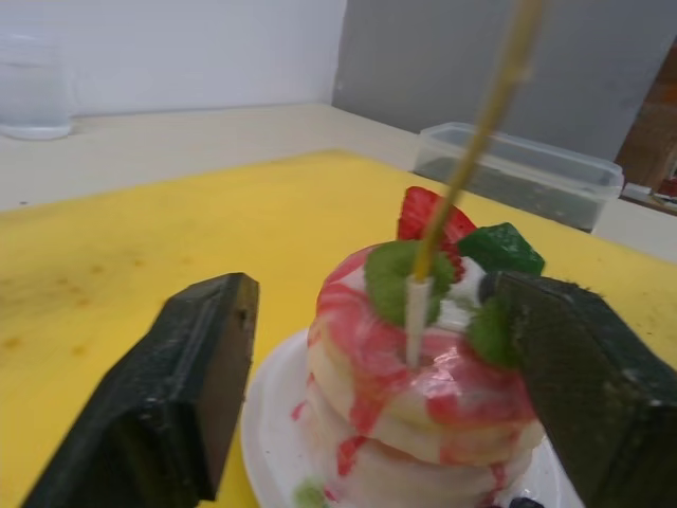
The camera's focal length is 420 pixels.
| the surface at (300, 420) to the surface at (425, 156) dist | 0.379 metres |
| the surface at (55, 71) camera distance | 0.434 metres |
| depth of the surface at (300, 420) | 0.140 metres |
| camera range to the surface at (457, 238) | 0.120 metres |
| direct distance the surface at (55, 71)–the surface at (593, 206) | 0.564 metres |
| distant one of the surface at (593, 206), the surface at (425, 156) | the surface at (425, 156) |
